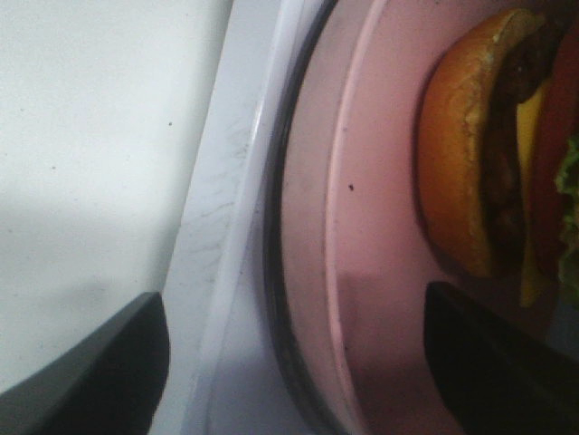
### how far left or right do the fingers have to go to be in line with the pink plate at (375, 227)
(A) 1.3 inches to the left
(B) 1.3 inches to the right
(B) 1.3 inches to the right

### 4 inches forward along the gripper axis — would that still leave it short of the pink plate at (375, 227)?
(A) No
(B) Yes
(A) No

